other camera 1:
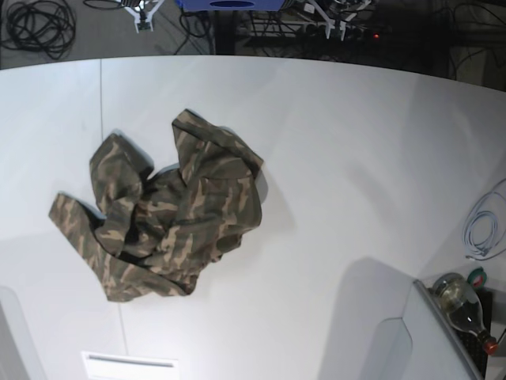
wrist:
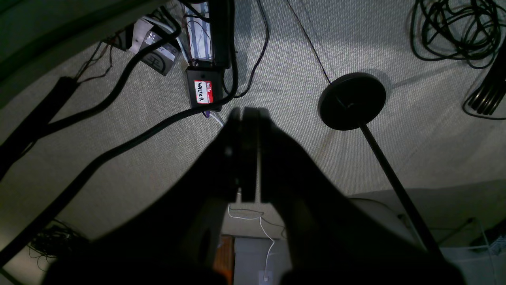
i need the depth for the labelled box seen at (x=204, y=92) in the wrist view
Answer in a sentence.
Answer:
The labelled box seen at (x=204, y=92) in the wrist view has a depth from the camera of 22.3 inches.
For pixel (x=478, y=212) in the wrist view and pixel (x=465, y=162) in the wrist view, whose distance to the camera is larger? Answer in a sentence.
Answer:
Measured from the camera, the farther of pixel (x=478, y=212) in the wrist view and pixel (x=465, y=162) in the wrist view is pixel (x=478, y=212) in the wrist view.
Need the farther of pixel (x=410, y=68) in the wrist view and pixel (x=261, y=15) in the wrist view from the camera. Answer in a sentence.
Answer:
Given pixel (x=410, y=68) in the wrist view and pixel (x=261, y=15) in the wrist view, the farther one from the lens is pixel (x=410, y=68) in the wrist view.
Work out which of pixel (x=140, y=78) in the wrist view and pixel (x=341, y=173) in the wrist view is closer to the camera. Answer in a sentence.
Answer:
Comparing pixel (x=140, y=78) in the wrist view with pixel (x=341, y=173) in the wrist view, the nearer to the camera is pixel (x=140, y=78) in the wrist view.
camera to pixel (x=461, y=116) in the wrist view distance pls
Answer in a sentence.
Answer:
The photo places pixel (x=461, y=116) in the wrist view at a depth of 27.2 inches.
